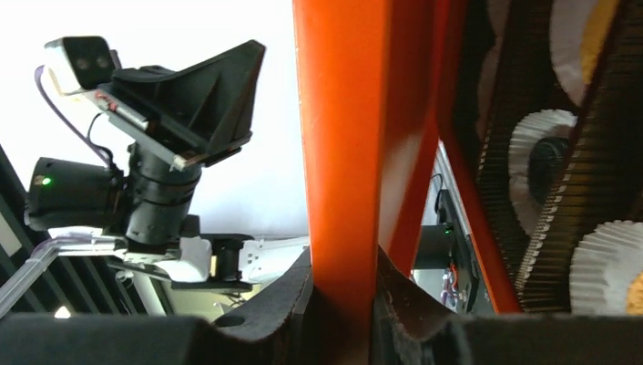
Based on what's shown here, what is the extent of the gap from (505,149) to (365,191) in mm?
239

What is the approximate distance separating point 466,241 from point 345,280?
0.444m

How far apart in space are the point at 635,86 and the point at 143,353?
0.598 feet

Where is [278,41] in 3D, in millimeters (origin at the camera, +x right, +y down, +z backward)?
(-74, -246, -704)

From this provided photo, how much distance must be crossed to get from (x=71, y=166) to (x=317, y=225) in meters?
0.321

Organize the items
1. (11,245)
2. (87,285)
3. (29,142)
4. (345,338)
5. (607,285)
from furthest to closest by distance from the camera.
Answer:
(87,285) > (11,245) > (29,142) > (607,285) > (345,338)

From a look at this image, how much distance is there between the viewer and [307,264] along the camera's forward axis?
11.1cm

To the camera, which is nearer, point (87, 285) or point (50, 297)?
point (50, 297)

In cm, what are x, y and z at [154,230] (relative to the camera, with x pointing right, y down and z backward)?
(-15.0, 4.3, -36.2)

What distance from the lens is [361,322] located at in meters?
0.098

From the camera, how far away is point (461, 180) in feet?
1.030

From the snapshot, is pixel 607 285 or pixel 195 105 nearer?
pixel 607 285

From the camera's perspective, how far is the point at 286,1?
0.667 m

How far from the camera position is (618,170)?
16.5cm

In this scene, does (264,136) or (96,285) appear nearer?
(264,136)

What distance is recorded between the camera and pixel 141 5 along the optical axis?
692mm

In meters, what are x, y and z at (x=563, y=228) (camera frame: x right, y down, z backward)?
(0.122, 0.023, -0.189)

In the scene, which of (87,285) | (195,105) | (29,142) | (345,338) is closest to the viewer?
(345,338)

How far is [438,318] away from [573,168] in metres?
0.139

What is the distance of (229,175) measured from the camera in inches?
34.01

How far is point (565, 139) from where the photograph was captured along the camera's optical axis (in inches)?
9.00

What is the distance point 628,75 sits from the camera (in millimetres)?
143

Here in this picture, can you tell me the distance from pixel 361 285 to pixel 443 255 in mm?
463
